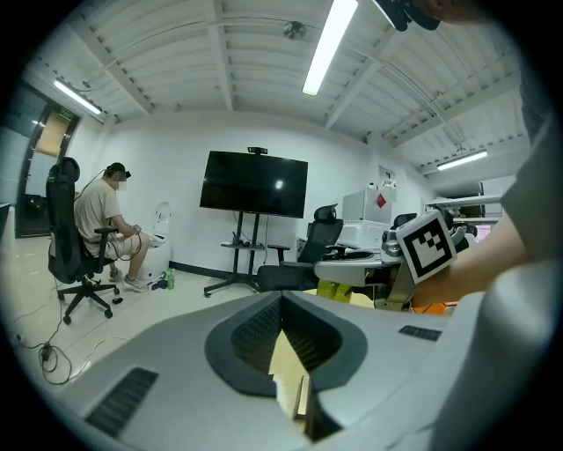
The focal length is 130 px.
Which would the camera see as farther away: pixel (265, 225) or pixel (280, 198)?
Pixel (265, 225) sits farther back.
Is the distance from the camera to pixel (357, 223) greater than the distance to pixel (190, 280)? True or false?
False
How long would a straight line from pixel (285, 210) to pixel (357, 223) be?
My estimate is 3.2 ft.
Pixel (196, 197) — depth?
7.2 ft, roughly.
Range to pixel (170, 183)?
Maybe 6.8 ft.
Tell me the distance from the camera to pixel (285, 210).
It's roughly 6.3 ft from the lens.
